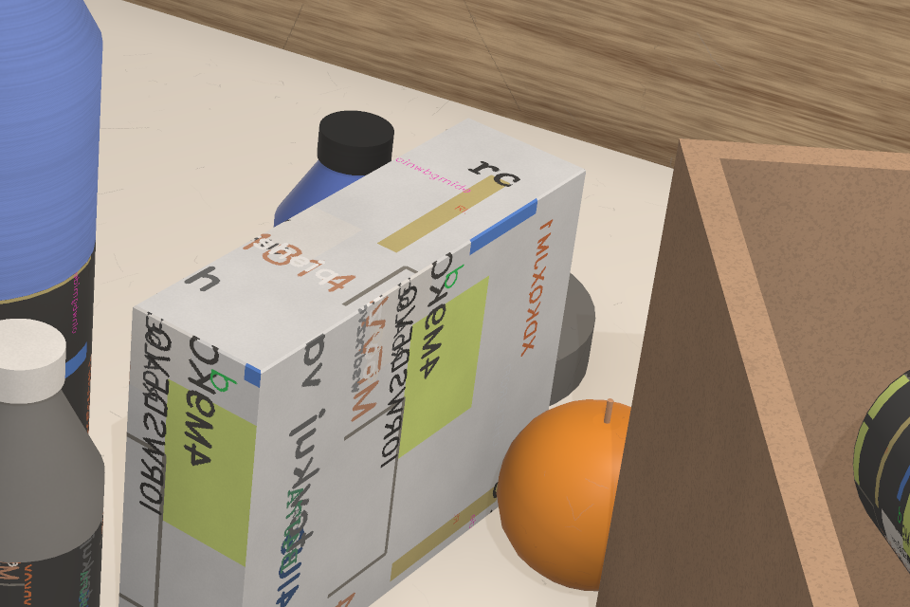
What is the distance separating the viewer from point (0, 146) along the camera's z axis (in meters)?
0.812

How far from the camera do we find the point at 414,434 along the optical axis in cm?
94.5

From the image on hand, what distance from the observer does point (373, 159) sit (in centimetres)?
98.9

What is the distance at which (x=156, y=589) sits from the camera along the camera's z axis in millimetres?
912

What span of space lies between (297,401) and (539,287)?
15.6cm

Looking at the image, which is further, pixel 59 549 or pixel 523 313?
pixel 523 313

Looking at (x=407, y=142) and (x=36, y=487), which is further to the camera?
(x=407, y=142)

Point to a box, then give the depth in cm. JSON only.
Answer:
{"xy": [347, 381], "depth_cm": 88.5}

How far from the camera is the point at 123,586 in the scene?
923mm

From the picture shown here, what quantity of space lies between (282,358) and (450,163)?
15.5 cm

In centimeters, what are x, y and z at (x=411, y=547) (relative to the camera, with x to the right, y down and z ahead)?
(-1.7, 9.6, 98.1)

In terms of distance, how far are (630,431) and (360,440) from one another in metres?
0.099

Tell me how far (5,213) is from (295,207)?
0.650 feet

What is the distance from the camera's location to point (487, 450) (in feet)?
3.291

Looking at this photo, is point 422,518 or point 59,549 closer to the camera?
point 59,549

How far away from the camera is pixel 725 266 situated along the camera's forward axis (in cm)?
78.7

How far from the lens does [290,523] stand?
2.925 ft

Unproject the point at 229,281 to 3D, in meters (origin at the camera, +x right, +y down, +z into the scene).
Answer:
(-0.079, -0.008, 0.878)
